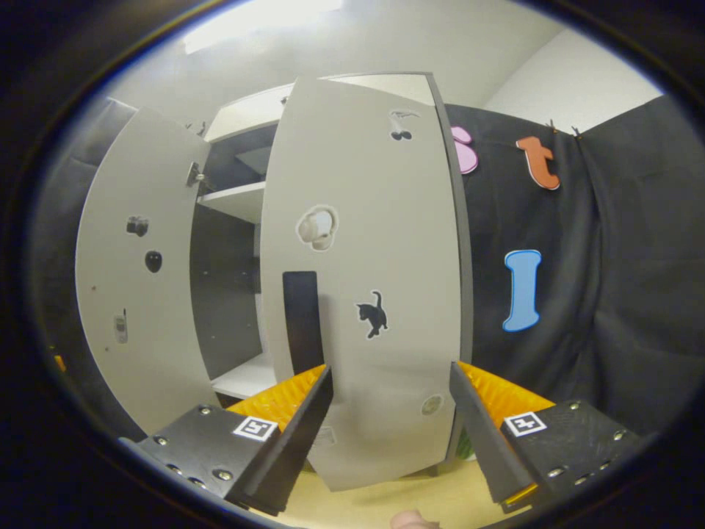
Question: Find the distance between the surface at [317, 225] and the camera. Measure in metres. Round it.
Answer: Approx. 0.26 metres.

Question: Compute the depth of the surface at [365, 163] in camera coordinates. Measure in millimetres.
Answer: Approx. 279 millimetres.

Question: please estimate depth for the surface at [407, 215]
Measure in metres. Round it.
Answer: Approx. 0.30 metres.

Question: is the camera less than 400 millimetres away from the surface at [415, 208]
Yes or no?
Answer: Yes.

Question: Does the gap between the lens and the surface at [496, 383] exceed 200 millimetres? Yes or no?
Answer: No.

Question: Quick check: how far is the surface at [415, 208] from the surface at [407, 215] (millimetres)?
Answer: Approx. 17 millimetres.

